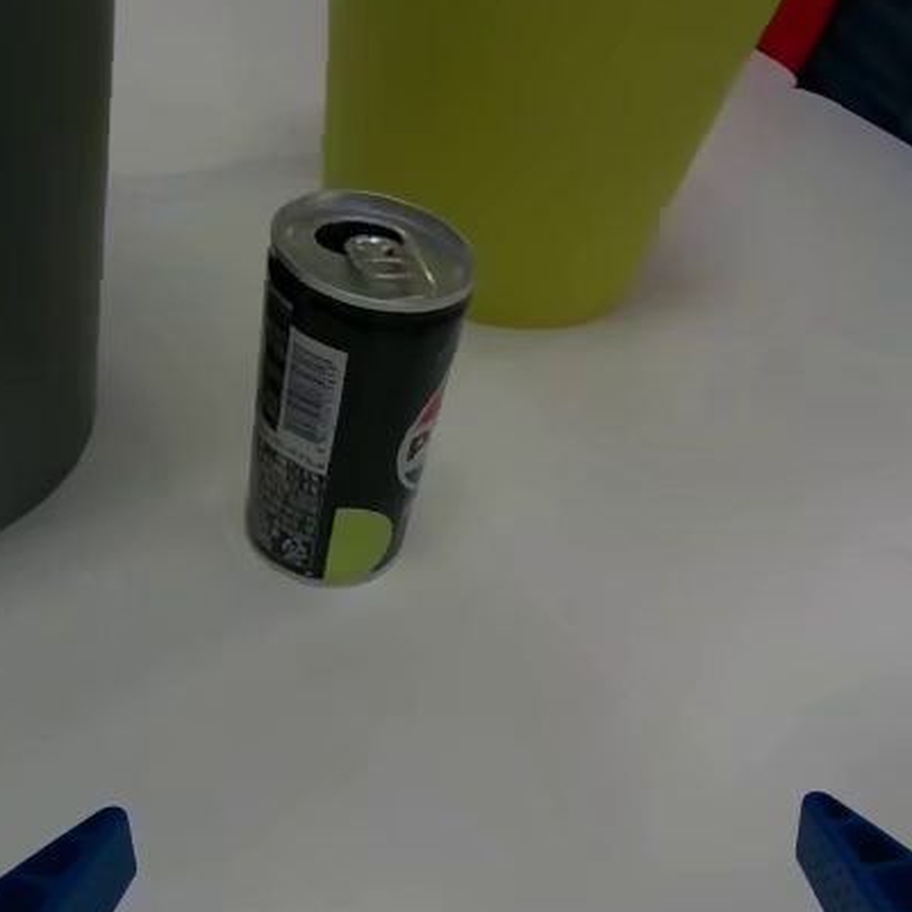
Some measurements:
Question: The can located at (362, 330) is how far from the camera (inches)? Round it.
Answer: Maybe 8in.

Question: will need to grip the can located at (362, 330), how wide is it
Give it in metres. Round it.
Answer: I'd estimate 0.05m.

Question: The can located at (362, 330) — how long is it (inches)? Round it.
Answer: Looks like 4in.

